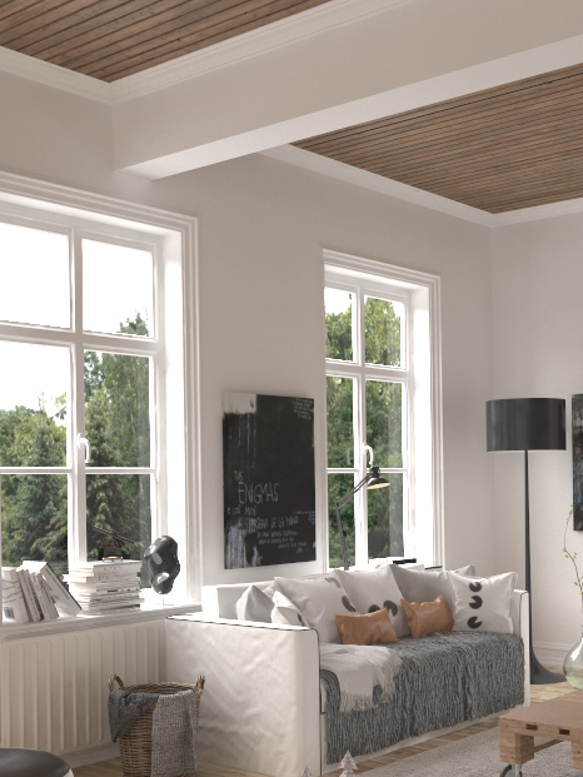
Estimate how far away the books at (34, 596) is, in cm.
483.3
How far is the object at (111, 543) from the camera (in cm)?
518.4
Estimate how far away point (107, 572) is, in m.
5.168
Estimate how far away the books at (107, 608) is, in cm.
516.8
